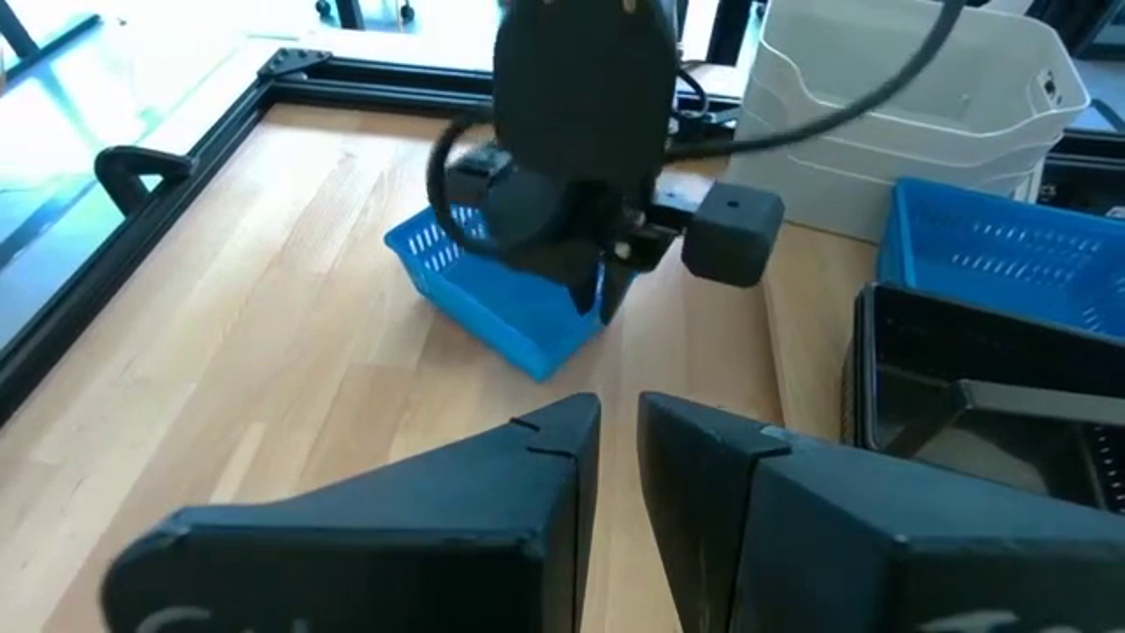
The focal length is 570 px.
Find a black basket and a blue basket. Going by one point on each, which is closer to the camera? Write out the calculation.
Black basket: pixel (939, 352), depth: about 33.8 cm
Blue basket: pixel (529, 301), depth: about 46.2 cm
Depths: 33.8 < 46.2
Answer: black basket
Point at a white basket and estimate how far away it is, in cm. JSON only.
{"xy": [994, 99], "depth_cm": 47.0}
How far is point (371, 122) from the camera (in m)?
0.645
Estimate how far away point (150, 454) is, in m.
0.358
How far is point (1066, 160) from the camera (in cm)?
66.3
